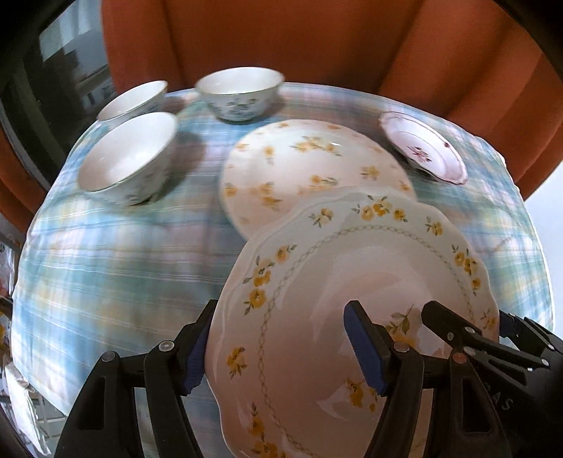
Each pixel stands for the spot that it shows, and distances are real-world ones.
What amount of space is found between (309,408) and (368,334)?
59 millimetres

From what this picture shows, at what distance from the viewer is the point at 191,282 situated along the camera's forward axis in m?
0.18

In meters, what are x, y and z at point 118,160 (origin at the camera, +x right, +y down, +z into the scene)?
(-0.200, -0.103, 0.191)

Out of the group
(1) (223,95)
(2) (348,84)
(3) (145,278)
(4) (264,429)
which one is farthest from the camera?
(2) (348,84)

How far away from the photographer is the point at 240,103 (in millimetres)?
222

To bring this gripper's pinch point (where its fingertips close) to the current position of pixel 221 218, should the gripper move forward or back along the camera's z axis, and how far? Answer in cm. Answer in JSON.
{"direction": "forward", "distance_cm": 7.6}

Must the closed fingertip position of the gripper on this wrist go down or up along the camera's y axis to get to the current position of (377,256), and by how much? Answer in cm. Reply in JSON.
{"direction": "up", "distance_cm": 2.8}

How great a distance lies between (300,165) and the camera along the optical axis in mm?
235

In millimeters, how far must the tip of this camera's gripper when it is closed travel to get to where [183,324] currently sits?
94

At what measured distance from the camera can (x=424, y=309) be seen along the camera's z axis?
115 mm

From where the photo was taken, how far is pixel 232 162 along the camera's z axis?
198mm

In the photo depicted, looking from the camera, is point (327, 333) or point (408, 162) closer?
point (327, 333)

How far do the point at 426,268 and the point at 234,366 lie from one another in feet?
0.46

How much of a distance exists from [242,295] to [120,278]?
16.2cm

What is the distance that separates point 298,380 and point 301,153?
0.23 metres

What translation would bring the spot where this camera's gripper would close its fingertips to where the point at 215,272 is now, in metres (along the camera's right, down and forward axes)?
(-0.060, -0.011, 0.052)

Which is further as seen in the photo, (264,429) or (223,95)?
(223,95)

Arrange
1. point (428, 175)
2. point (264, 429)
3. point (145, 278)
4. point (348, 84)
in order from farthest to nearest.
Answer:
point (348, 84)
point (428, 175)
point (145, 278)
point (264, 429)

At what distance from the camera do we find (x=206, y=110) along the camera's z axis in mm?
296

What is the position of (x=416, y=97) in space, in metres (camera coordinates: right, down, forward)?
(0.311, -0.348, 0.347)

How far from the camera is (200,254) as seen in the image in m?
0.19

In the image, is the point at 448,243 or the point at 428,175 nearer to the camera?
the point at 448,243

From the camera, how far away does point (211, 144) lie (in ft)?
0.84

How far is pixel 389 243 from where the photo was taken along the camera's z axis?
136mm

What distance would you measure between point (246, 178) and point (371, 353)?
0.17 meters

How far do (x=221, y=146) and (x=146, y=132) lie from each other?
102 mm

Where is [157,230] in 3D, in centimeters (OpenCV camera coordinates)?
(-12.9, -1.6, 19.4)
